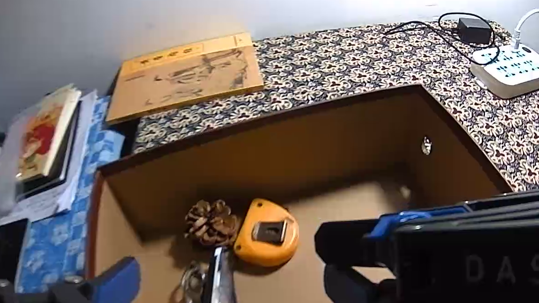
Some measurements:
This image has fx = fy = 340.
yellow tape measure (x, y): 266,232
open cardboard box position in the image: 386,139
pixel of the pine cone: 209,221
